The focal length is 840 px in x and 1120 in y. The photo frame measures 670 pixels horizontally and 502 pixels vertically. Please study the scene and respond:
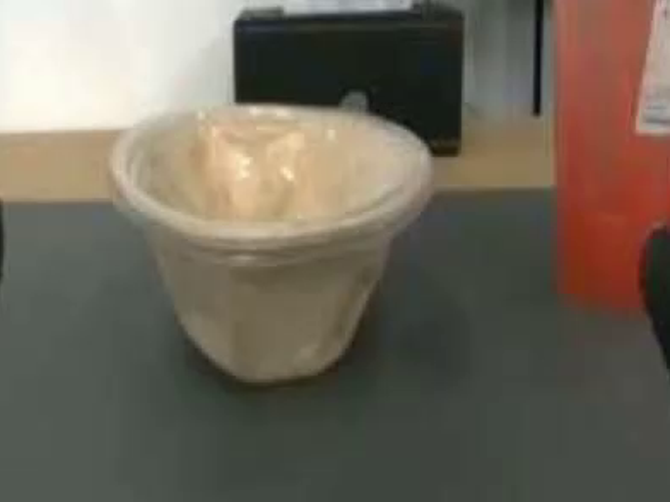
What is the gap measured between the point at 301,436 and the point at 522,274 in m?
0.200

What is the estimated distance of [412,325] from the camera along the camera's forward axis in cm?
43.7

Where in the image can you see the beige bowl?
(270, 226)

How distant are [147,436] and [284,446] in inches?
2.29

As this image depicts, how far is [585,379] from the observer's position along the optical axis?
0.386 meters

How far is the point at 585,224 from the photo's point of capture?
1.446 ft

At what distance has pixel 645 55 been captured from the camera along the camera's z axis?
0.410 metres

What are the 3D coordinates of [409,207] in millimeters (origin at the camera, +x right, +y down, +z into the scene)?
(30, -13, 348)

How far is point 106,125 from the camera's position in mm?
899

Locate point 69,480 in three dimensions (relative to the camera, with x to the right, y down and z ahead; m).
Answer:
(-0.104, 0.067, 0.317)

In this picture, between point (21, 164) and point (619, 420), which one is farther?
point (21, 164)

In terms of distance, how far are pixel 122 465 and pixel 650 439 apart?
21.0 centimetres

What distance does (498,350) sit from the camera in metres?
0.410

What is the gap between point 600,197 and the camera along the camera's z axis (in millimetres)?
432

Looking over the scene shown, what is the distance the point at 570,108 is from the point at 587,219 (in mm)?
43

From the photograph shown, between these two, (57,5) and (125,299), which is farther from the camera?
(57,5)

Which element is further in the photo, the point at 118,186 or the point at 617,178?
the point at 617,178

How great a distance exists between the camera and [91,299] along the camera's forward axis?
1.530 feet
